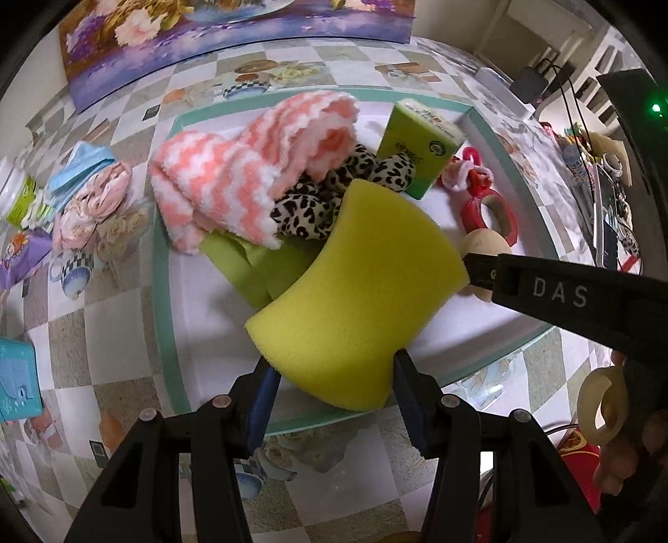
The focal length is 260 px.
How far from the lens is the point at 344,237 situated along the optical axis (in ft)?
0.352

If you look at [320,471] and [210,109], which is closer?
[320,471]

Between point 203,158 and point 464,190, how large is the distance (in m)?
0.202

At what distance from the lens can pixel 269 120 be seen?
143 millimetres

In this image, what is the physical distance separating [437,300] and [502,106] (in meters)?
0.409

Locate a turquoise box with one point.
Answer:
[16, 379]

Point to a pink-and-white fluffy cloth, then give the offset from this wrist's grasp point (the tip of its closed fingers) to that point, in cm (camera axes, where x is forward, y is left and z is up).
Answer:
(234,176), offset (-2.3, 4.7, 8.8)

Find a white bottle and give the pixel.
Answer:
(16, 192)

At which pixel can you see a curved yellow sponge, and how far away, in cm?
[355, 293], 10.6 cm

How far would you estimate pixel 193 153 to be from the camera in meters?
0.114

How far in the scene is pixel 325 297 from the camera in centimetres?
10.5

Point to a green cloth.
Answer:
(251, 267)

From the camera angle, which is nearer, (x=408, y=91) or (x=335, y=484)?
(x=335, y=484)

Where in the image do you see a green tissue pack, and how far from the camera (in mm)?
(421, 146), 136 mm

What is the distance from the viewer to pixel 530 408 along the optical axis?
0.152 m

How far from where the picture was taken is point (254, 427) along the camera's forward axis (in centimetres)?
7.2

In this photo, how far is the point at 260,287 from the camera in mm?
147

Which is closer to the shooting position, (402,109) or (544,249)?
(402,109)

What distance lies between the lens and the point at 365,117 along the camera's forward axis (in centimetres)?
20.2

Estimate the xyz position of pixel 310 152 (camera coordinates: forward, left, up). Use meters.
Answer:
(0.120, 0.012, 0.070)

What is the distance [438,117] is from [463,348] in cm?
15.5

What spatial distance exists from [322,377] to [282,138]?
130 millimetres

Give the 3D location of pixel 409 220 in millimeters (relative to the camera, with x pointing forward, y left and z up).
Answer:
(105, -33, 29)
